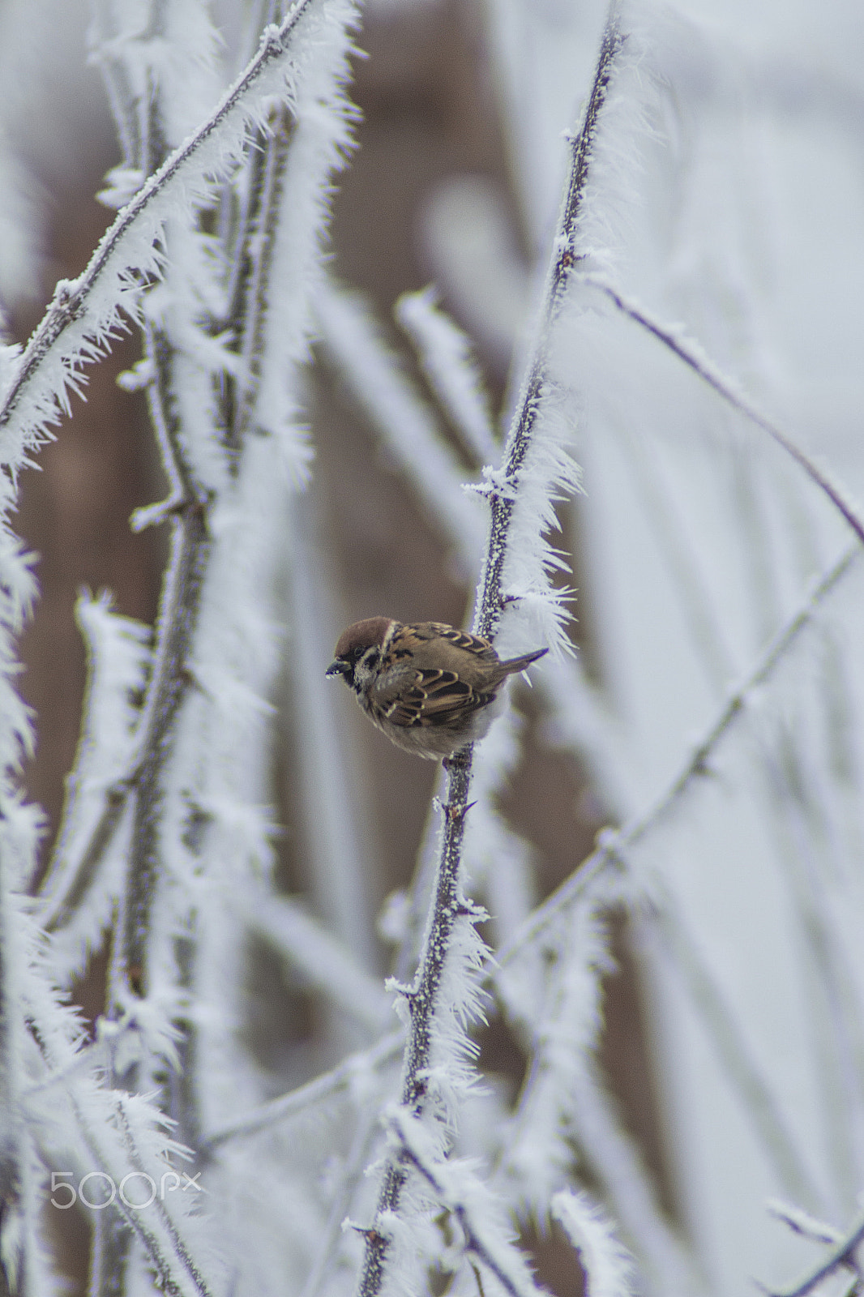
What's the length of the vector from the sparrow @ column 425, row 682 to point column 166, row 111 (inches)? 12.6 in
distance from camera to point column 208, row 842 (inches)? 20.3 in
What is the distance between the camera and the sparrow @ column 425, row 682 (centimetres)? 67.5 cm
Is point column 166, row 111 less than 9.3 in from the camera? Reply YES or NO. NO
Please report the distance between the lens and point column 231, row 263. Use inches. 19.4 in
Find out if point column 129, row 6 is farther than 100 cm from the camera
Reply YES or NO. NO
